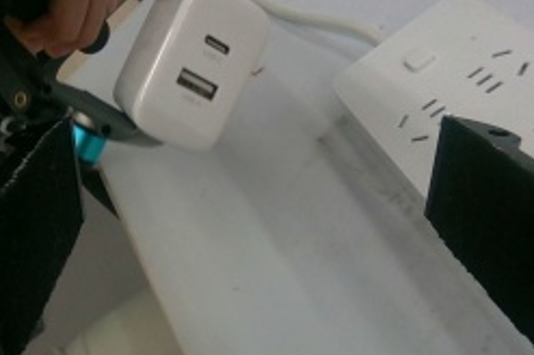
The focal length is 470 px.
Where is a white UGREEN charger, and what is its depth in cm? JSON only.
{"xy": [199, 42], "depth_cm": 13.7}
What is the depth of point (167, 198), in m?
0.337
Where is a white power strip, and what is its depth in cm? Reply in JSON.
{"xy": [465, 66], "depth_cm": 22.3}
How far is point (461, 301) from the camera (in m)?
0.201
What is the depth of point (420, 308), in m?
0.209
